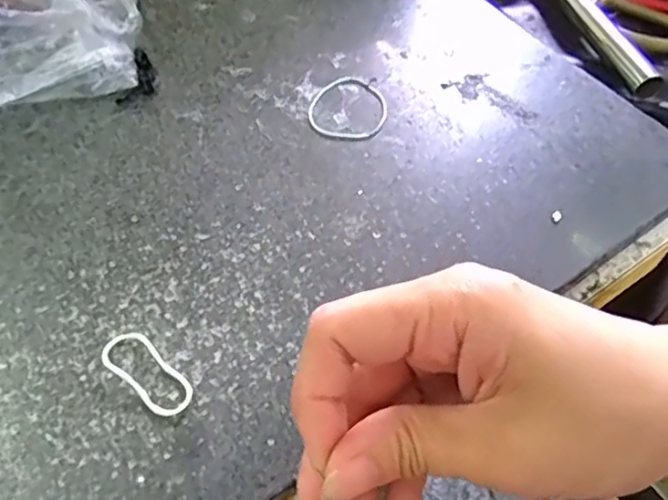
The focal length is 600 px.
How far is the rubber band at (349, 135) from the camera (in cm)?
38.7
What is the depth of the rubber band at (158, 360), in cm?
27.8
